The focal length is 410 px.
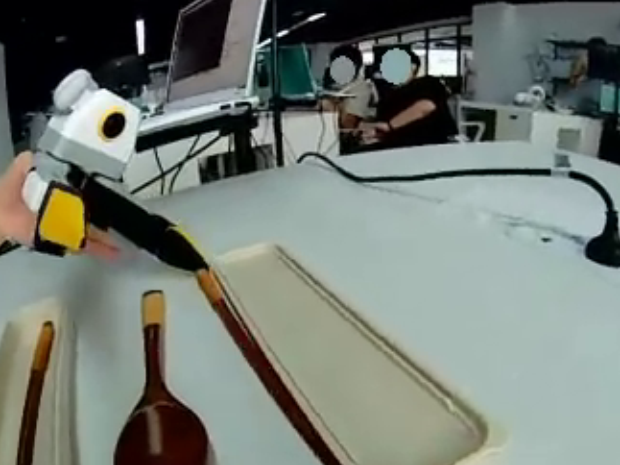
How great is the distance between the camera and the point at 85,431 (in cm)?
15.4

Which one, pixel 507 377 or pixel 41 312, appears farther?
pixel 41 312

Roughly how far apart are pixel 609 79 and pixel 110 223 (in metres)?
3.961

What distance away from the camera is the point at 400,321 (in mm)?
209

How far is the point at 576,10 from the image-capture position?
12.633 feet

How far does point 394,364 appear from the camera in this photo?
0.175 metres

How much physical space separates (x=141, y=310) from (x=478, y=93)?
602.8 cm

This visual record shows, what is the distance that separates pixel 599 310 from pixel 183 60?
82.5 centimetres

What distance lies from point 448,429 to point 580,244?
241 millimetres

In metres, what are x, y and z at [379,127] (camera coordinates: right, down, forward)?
(0.394, -0.646, 2.393)

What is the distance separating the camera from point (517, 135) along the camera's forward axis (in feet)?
9.778

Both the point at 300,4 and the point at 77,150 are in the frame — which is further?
the point at 300,4

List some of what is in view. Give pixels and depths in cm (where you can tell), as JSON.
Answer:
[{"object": "plug", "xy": [605, 250], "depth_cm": 24.6}, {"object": "long reddish chopstick", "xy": [279, 398], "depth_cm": 16.4}, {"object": "black power cable", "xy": [452, 173]}, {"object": "laptop", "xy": [217, 43], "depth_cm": 65.5}, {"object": "dark red spoon", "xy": [160, 437], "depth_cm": 12.8}, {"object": "wide cream tray", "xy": [356, 369], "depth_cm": 17.5}]

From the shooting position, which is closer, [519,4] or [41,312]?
[41,312]

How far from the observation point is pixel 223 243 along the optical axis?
36.2 cm

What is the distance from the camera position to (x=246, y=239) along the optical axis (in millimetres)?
364

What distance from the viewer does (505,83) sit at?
4.939 m

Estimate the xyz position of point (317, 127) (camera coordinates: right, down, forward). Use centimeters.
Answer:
(2.4, -52.9, 200.3)
